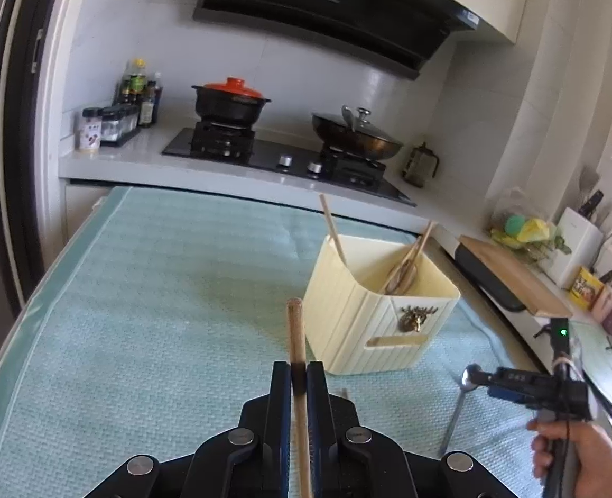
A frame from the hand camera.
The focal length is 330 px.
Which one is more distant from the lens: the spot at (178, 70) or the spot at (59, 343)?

spot at (178, 70)

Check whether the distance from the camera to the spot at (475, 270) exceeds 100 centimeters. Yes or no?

No.

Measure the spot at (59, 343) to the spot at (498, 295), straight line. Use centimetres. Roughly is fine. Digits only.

80

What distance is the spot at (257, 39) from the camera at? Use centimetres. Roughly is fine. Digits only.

105

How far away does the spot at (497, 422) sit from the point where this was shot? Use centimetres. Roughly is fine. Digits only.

36

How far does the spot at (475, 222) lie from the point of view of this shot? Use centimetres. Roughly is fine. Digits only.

105

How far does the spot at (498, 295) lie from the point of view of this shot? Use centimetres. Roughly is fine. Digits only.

65

